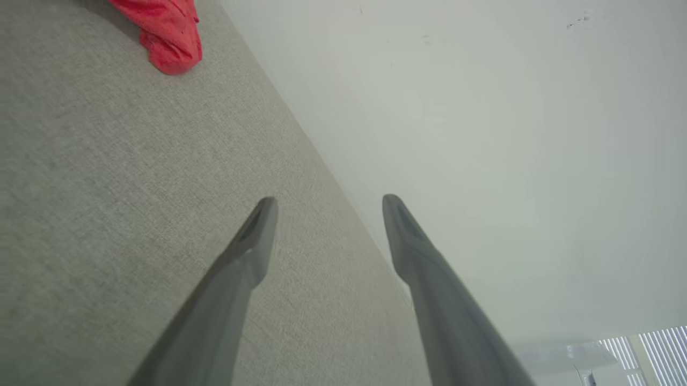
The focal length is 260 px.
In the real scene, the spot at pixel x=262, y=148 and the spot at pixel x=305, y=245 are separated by 0.12 m, point to point.
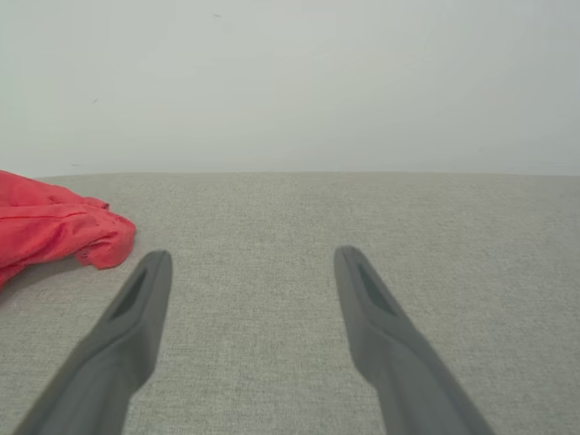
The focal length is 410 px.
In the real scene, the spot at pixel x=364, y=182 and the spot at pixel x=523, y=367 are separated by 0.27 m, point to point.
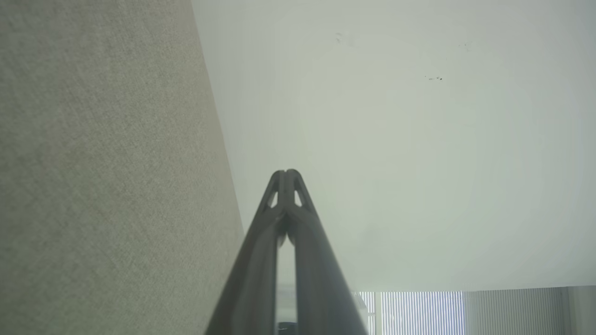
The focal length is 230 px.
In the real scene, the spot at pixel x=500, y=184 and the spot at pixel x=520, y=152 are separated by 0.10 m, point to point.
